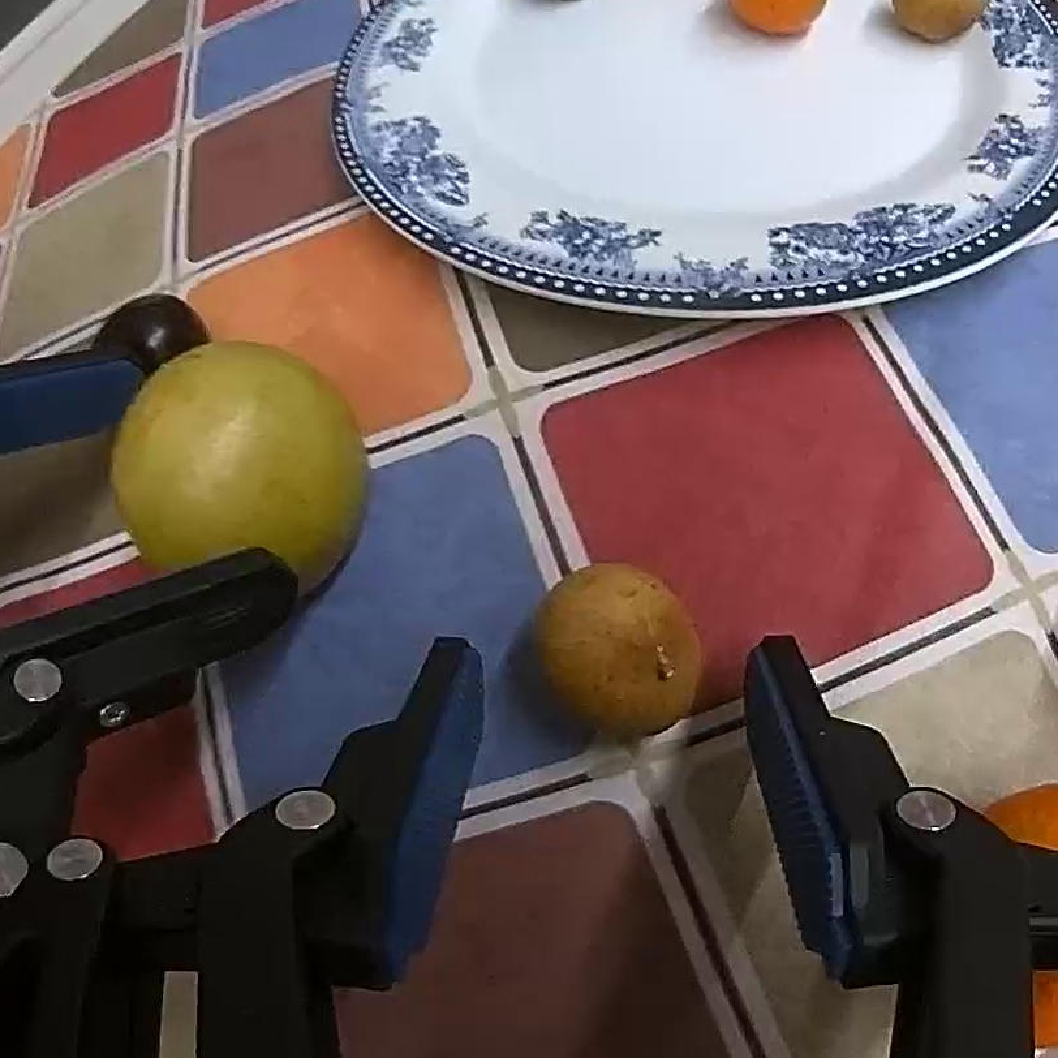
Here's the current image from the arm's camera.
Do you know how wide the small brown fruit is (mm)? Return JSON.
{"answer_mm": 24}
